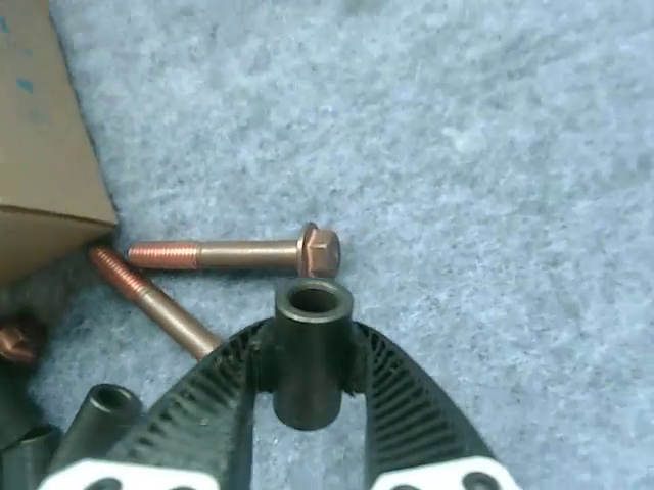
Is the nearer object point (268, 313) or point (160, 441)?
point (160, 441)

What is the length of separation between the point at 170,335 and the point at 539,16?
0.519ft

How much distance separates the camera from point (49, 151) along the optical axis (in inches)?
5.74

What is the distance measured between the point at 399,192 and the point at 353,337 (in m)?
0.06

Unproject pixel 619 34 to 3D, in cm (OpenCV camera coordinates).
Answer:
(8.5, -6.4, 14.0)

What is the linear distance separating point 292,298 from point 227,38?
104 mm

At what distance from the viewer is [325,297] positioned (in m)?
0.12

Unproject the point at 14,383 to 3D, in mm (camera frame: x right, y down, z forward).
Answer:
(-114, 49, 162)

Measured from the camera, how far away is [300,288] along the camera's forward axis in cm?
11.5

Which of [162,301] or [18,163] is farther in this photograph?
[162,301]

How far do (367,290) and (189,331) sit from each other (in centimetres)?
6.1

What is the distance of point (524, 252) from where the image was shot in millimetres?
143

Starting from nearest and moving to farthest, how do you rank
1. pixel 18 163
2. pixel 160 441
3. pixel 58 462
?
pixel 160 441 < pixel 18 163 < pixel 58 462

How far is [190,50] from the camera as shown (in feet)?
0.55

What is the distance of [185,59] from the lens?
16.7 centimetres

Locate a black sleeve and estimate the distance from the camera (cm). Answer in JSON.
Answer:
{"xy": [309, 377], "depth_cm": 11.0}

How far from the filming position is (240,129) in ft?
0.53

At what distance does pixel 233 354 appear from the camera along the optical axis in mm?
108
